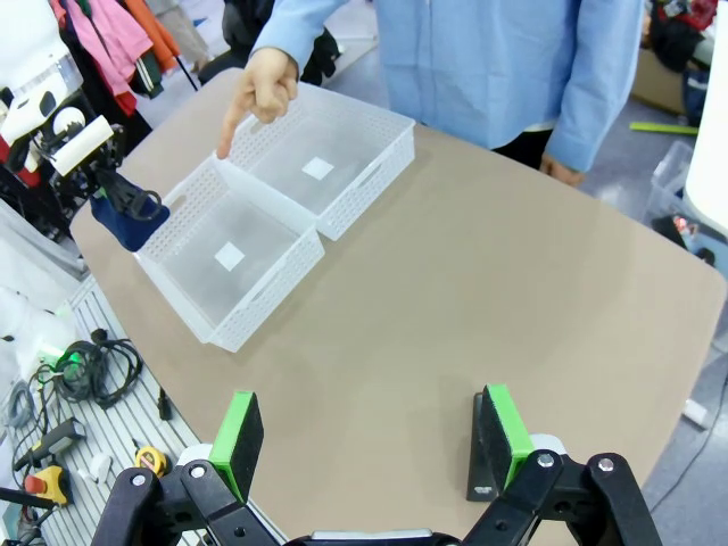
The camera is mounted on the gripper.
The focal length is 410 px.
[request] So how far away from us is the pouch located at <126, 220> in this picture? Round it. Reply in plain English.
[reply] The camera sees the pouch located at <126, 220> at a depth of 0.45 meters.
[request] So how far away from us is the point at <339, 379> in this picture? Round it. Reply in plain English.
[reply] The camera sees the point at <339, 379> at a depth of 0.49 meters.
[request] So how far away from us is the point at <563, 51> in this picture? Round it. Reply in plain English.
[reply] The camera sees the point at <563, 51> at a depth of 0.48 meters.
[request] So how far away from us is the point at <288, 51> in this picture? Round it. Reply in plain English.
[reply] The camera sees the point at <288, 51> at a depth of 0.48 meters.
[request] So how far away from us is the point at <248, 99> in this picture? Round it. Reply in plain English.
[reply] The camera sees the point at <248, 99> at a depth of 0.49 meters.
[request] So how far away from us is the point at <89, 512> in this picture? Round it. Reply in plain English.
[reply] The camera sees the point at <89, 512> at a depth of 0.61 meters.
